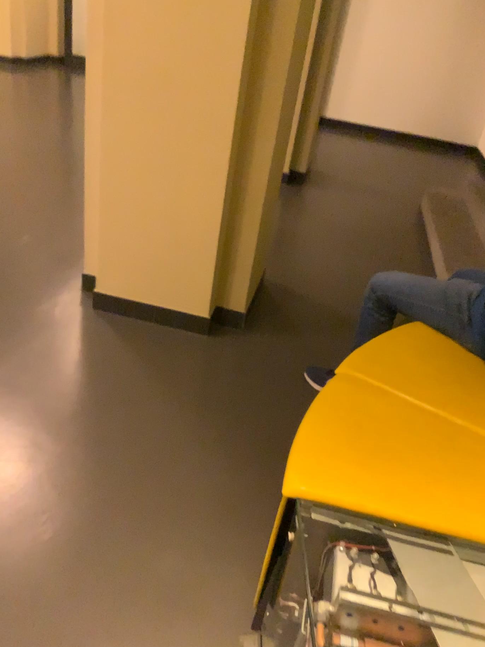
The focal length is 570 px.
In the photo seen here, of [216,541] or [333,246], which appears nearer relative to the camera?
[216,541]

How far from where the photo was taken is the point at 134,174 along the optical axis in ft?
7.44

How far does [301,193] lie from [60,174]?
1.86 m

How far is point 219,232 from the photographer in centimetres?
236

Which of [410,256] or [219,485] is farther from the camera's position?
[410,256]

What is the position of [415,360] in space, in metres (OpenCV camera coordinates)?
(0.51, 0.11, 1.69)

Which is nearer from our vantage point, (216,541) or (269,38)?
(216,541)

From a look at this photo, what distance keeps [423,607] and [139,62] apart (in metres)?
1.92

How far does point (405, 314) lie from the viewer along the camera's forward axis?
202 centimetres

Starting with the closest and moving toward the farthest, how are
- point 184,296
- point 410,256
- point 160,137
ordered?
point 160,137 < point 184,296 < point 410,256

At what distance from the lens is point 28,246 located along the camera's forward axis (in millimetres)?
3059

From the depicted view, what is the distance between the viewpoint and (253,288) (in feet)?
8.84

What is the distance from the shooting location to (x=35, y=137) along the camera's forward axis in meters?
4.49

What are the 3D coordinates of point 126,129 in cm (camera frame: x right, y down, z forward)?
(-45, -75, 219)

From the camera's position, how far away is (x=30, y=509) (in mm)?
1630

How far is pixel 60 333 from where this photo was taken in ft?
7.90

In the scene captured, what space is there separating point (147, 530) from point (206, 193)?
4.20 feet

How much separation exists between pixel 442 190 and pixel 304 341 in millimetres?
2916

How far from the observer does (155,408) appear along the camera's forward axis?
210 cm

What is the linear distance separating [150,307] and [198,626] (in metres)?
1.45

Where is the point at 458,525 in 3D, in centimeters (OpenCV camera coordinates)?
(44, 41, 116)

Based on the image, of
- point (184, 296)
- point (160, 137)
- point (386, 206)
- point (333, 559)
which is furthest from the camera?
point (386, 206)

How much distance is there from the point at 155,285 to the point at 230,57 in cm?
99
